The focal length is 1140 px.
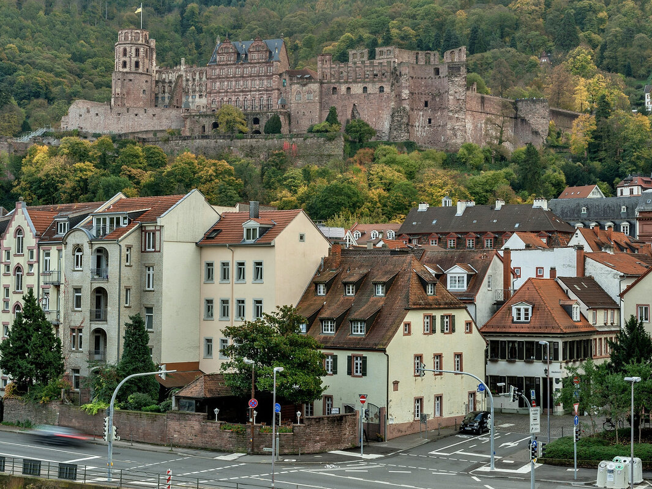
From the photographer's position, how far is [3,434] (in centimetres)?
6317

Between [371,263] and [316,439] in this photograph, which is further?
[371,263]

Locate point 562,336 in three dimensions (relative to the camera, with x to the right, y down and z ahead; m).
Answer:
(14.29, 5.59, 68.98)

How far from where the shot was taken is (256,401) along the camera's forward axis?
54.6 metres

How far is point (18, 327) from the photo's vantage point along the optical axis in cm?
6768

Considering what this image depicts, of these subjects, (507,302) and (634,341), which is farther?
(507,302)

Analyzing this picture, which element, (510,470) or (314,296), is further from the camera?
(314,296)

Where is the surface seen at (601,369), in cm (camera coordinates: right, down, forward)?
(1386, 632, 5738)

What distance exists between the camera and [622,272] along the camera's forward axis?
77.6 m

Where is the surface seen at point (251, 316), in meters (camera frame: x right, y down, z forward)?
(-4.38, 4.27, 67.59)

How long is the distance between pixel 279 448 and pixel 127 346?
12878mm

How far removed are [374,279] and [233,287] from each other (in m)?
8.95

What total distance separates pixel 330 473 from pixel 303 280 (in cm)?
1926

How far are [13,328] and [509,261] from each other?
109 feet

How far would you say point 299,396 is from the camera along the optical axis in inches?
2292

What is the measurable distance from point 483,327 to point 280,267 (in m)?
13.8

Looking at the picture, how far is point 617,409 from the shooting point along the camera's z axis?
55.1 meters

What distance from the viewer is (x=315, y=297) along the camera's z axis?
6788 centimetres

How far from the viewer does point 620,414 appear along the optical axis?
181 ft

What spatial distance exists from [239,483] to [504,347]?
29.0 metres

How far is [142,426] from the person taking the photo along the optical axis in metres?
60.0
